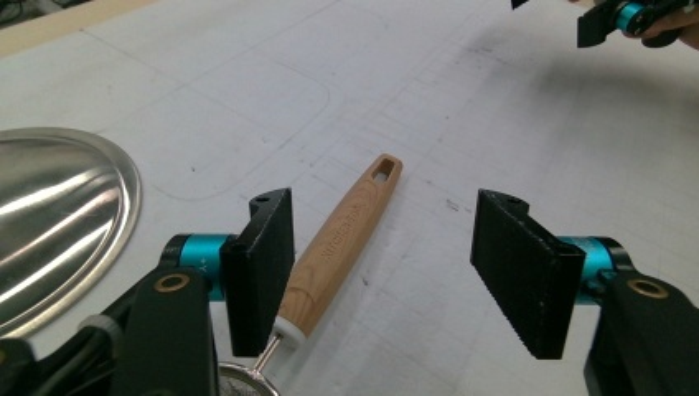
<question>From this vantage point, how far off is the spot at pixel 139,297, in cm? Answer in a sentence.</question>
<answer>From where the picture was taken, the spot at pixel 139,297 is about 6.4 centimetres away.</answer>
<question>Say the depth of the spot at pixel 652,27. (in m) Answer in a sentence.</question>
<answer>In camera coordinates, the spot at pixel 652,27 has a depth of 0.246 metres.</answer>
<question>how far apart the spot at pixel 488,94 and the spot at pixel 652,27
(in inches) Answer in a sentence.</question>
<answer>The distance from the spot at pixel 488,94 to the spot at pixel 652,27 is 4.4 inches.</answer>
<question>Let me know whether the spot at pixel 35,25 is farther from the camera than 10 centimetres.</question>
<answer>yes</answer>
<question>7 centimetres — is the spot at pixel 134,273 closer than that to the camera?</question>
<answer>no</answer>
